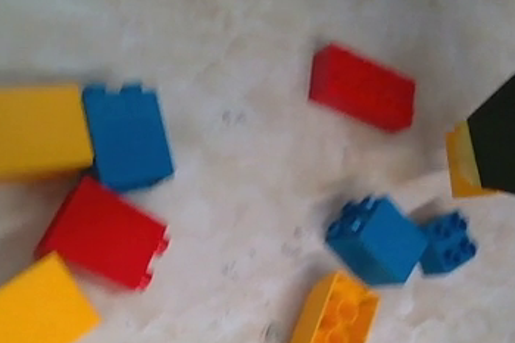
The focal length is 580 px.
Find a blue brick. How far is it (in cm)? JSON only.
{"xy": [452, 248], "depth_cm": 34.6}
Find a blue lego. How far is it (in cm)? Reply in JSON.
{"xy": [125, 118], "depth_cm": 23.8}
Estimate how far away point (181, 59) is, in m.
0.291
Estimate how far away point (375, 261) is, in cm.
30.2
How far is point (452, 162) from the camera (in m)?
0.325
